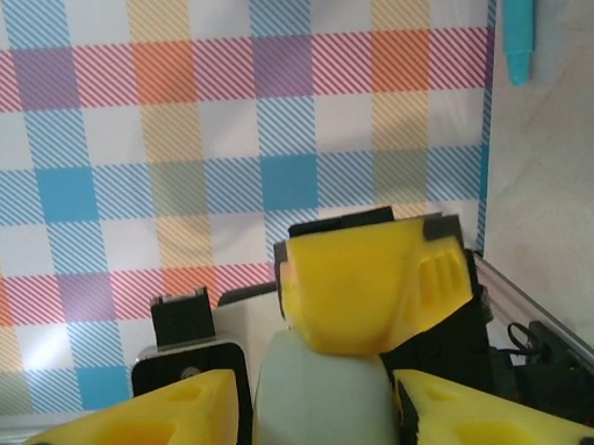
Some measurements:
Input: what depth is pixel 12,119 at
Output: 0.691 meters.
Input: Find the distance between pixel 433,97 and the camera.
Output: 0.691 meters.
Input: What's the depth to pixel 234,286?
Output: 0.762 meters.
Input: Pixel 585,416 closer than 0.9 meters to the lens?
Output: Yes.
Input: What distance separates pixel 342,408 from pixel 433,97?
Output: 0.681 meters.
